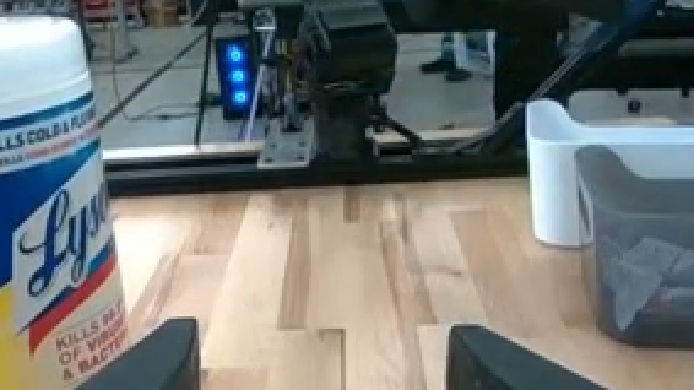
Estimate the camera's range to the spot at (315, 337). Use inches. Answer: 14.6 inches from the camera.
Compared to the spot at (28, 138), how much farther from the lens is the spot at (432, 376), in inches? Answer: The gap is 3.4 inches.
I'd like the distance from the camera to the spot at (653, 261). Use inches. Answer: It's 14.9 inches away.
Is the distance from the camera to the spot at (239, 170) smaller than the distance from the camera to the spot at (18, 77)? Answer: No.
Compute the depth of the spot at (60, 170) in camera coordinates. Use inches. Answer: 10.4 inches, roughly.
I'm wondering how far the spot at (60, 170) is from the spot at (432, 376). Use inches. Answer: Close to 7.0 inches.
